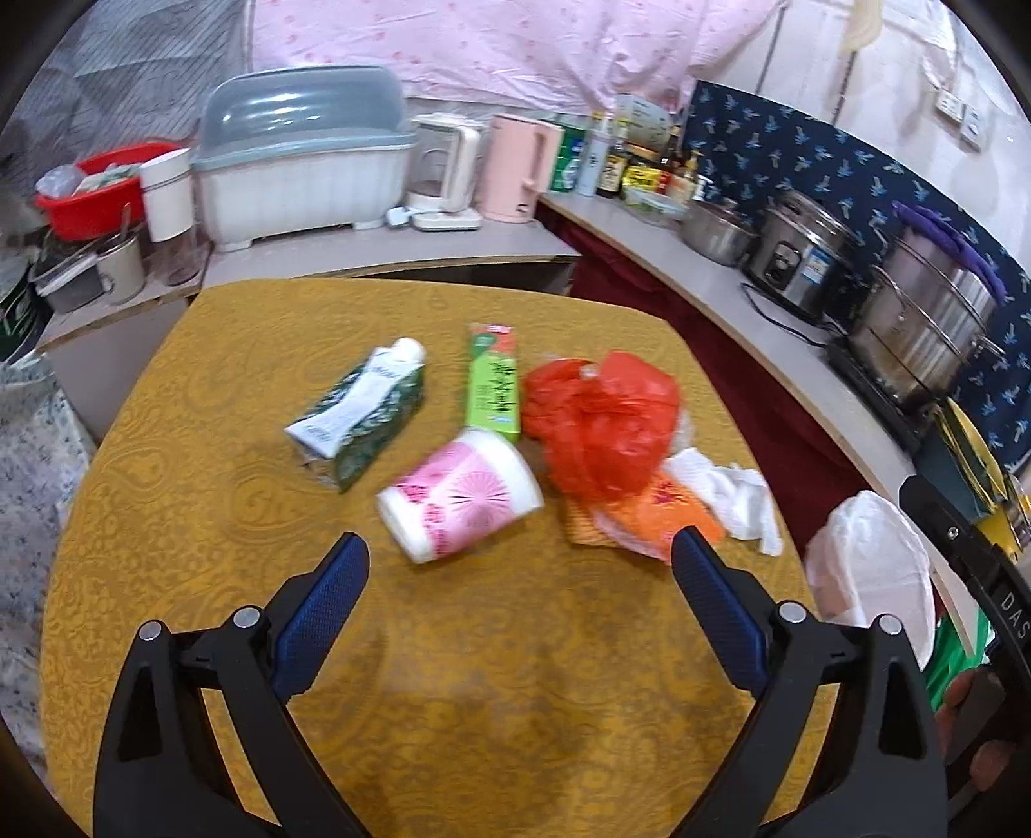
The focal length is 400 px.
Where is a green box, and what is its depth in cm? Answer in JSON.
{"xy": [495, 381], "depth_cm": 33.5}
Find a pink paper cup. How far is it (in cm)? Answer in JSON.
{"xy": [461, 497], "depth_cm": 22.8}
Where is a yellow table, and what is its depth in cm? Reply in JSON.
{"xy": [452, 697], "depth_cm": 18.8}
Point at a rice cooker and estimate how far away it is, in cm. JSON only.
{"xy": [799, 252], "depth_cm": 64.1}
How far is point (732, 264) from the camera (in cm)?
81.4
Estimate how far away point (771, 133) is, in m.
0.743
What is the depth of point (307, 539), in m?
0.234
